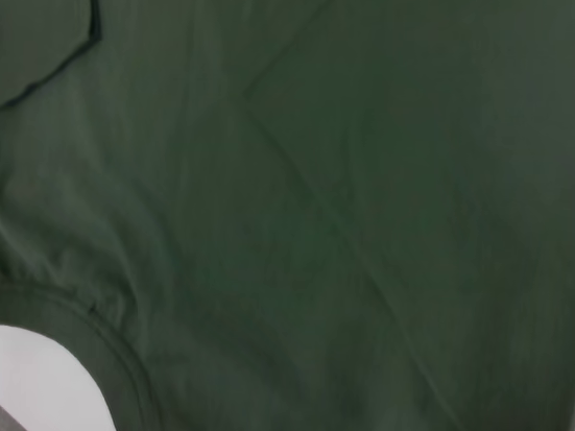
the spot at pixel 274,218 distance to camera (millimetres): 278
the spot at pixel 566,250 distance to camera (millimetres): 197
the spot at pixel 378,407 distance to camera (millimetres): 244
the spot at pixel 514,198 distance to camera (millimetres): 208
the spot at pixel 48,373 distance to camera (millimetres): 379
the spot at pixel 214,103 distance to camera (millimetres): 304
